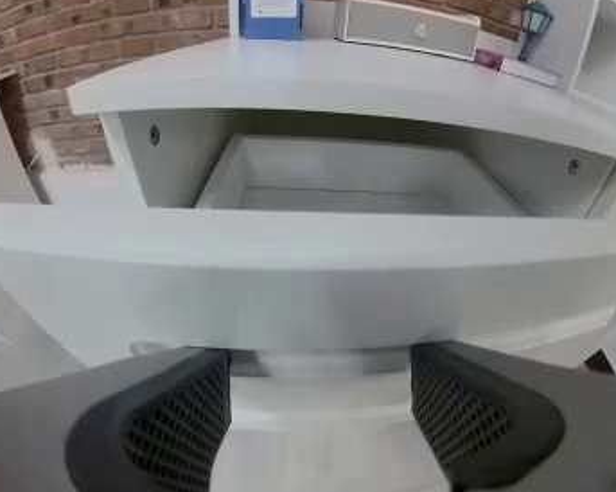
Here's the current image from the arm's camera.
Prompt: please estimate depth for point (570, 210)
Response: 7.9 inches.

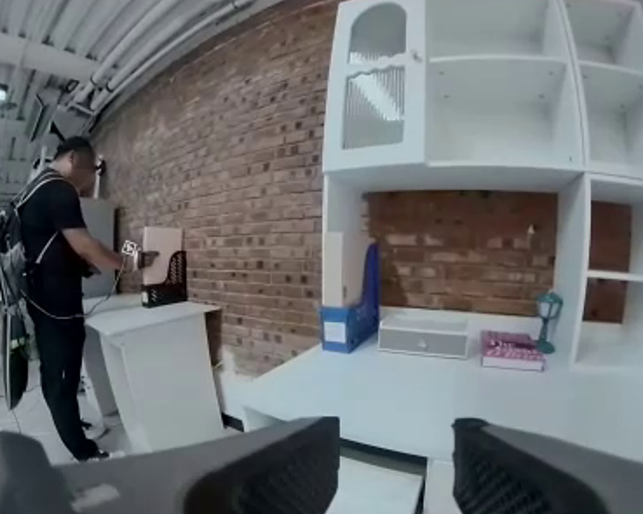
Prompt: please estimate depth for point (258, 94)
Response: 53.1 inches.

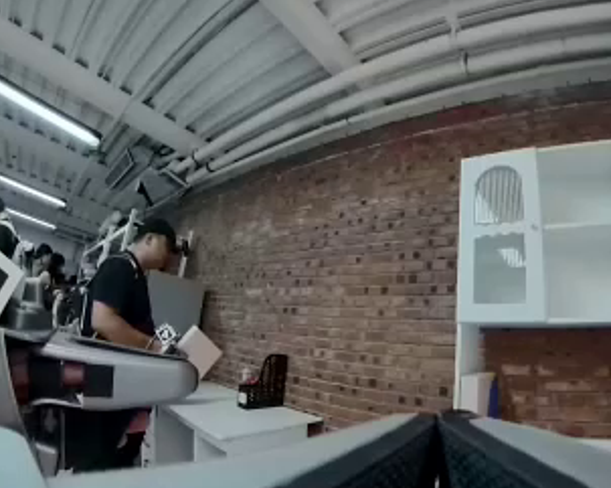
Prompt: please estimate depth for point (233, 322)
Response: 94.1 inches.

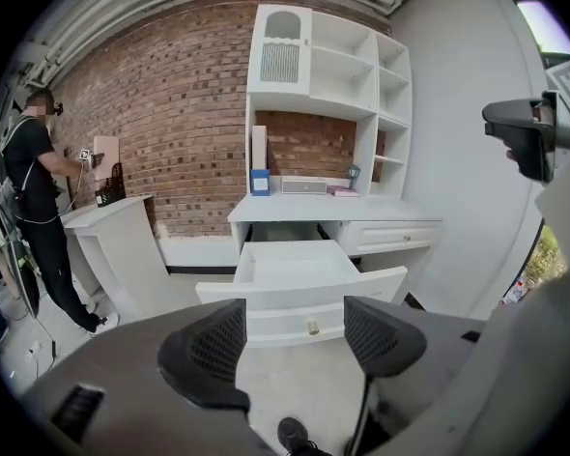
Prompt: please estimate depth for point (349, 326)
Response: 3.3 inches.

